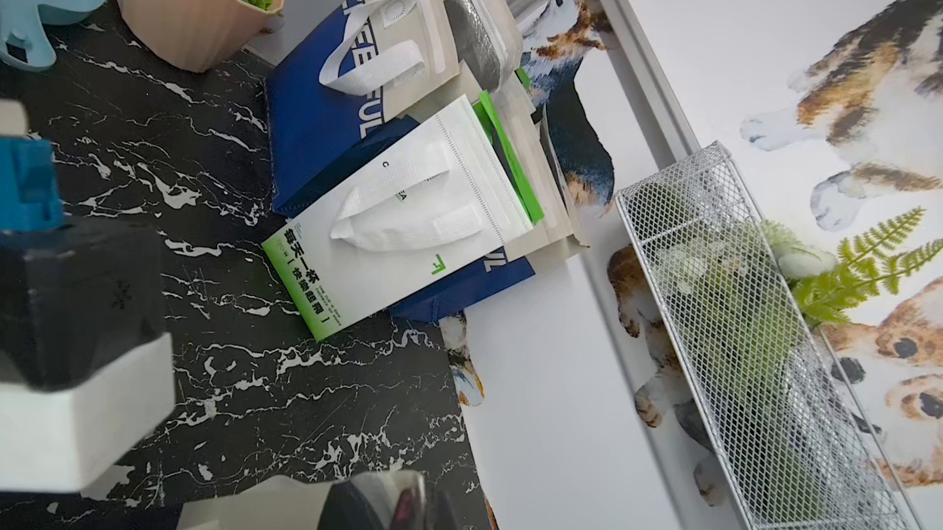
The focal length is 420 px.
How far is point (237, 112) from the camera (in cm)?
50.5
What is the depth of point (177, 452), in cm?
32.8
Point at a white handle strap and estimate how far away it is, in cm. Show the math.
Location: (455, 225)
Opposite edges: (344, 239), (483, 221)
Size in pixels = √((483 - 344)² + (239 - 221)²) = 140 px
True size ≈ 12.6 cm
Depth = focal length · true size / size in pixels = 420 · 12.6 / 140 = 37.8 cm
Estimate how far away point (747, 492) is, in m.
0.39
